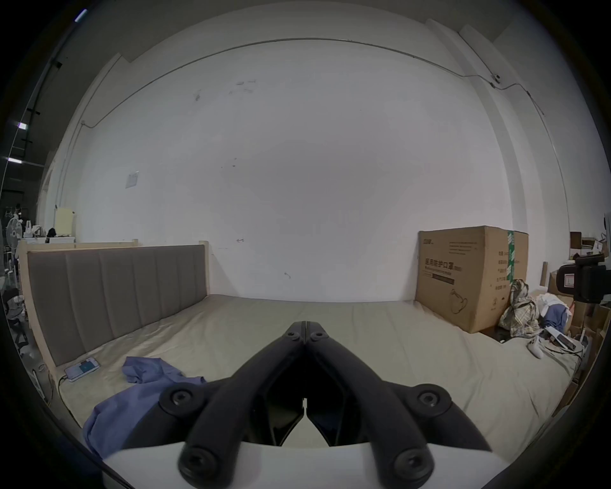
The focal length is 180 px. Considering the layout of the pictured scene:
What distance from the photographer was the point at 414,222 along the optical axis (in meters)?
1.13

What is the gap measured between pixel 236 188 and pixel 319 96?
1001mm

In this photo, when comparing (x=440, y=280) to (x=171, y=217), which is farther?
(x=171, y=217)

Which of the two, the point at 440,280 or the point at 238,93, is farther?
the point at 238,93

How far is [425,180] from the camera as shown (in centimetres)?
111.2

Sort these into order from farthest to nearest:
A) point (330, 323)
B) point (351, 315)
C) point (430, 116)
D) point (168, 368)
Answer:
point (430, 116), point (351, 315), point (330, 323), point (168, 368)

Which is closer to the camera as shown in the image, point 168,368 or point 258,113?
point 168,368

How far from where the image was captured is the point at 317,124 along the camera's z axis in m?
1.14

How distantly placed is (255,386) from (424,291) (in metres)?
1.29

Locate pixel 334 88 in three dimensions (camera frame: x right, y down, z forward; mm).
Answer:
(238, -1319, 1125)

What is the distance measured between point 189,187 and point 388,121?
166.2 centimetres

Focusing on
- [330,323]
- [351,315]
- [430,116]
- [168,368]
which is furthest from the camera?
[430,116]

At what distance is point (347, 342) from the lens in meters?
0.63

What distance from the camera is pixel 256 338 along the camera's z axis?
64.4 centimetres

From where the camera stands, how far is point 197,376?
1.194 feet

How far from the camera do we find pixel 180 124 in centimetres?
119.3

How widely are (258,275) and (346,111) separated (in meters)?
1.40

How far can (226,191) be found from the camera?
1.18 metres

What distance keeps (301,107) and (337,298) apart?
4.760ft

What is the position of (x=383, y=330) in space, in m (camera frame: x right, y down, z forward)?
(0.353, 0.386, 0.712)

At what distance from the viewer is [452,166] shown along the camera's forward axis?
42.92 inches

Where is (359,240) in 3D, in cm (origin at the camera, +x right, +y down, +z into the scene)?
(34.9, -3.3, 115.1)

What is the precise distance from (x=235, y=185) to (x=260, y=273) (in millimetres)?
647
